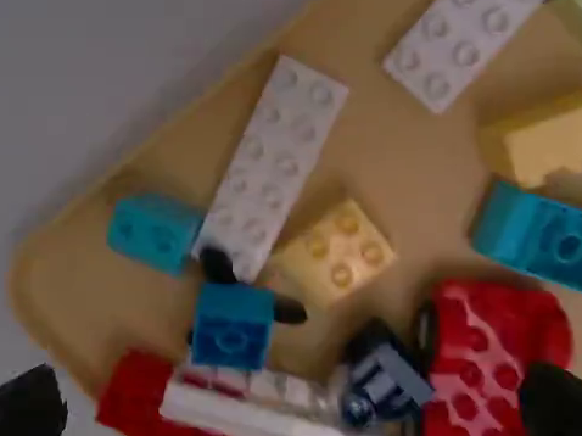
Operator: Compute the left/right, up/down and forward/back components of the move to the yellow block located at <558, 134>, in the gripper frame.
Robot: 9.8 cm right, then 2.4 cm up, then 10.0 cm forward.
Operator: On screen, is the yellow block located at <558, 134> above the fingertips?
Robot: Yes.
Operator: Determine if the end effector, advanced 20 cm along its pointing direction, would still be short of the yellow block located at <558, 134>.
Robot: No.
